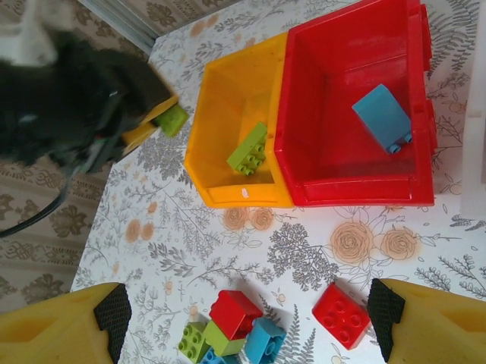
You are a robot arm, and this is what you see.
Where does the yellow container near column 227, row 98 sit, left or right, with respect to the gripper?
I'm going with left.
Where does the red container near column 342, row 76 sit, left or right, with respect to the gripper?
I'm going with right.
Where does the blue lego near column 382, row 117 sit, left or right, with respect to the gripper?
I'm going with right.
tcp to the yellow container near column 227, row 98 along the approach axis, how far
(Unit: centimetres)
Still 33.2 cm.
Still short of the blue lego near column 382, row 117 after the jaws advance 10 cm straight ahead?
yes
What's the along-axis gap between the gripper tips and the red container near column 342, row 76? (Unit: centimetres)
About 28.9 cm, forward only.
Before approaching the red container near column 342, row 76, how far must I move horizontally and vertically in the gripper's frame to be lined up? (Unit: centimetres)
It's 11.3 cm right and 3.7 cm up.
